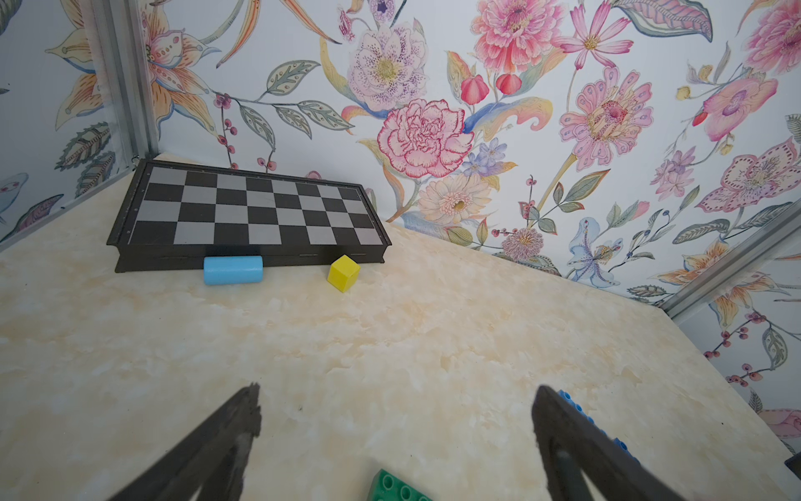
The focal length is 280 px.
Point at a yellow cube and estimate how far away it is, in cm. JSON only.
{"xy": [343, 273], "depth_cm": 35.9}
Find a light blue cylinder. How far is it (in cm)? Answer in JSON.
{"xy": [232, 269], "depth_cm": 31.0}
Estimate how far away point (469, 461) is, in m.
0.275
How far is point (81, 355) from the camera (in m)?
0.230
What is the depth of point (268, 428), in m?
0.238
